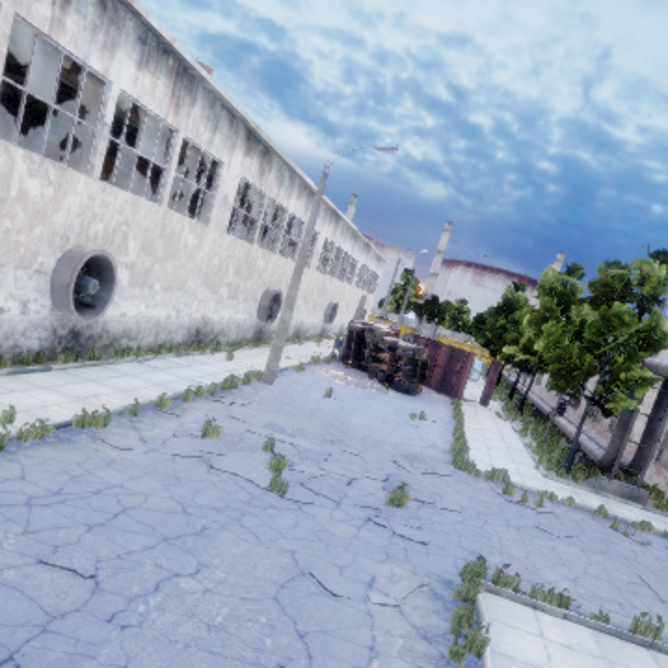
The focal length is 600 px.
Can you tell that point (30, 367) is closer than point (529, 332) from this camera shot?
Yes

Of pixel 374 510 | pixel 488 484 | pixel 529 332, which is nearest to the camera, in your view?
pixel 374 510

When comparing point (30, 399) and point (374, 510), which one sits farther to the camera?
point (30, 399)

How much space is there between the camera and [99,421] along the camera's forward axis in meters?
13.0

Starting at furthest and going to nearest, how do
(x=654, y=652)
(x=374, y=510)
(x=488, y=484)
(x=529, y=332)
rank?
(x=529, y=332) > (x=488, y=484) > (x=374, y=510) > (x=654, y=652)

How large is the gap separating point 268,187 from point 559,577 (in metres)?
24.2

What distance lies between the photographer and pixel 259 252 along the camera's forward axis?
32344 mm

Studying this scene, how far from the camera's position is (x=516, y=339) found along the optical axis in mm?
35935

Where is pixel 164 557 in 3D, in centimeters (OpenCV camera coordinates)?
(-242, 323, 837)

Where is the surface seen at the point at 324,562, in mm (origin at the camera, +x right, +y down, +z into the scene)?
(-144, 3821, 9548)

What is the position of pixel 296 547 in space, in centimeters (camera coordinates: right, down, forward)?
(-62, 366, 982)

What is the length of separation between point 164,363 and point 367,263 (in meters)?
45.9

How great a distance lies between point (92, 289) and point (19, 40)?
23.1ft

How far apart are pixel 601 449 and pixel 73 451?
67.0 feet

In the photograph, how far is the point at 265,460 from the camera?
46.3 feet

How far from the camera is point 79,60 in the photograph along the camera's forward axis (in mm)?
16168

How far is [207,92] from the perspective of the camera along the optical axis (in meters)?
22.6

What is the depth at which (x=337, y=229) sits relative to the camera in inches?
1895

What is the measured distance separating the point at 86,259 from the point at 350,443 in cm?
920

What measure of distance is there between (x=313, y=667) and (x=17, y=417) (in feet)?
28.7

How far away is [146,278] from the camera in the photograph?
21.8 m

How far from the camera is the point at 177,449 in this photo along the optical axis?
516 inches

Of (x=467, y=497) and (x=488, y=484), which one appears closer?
(x=467, y=497)
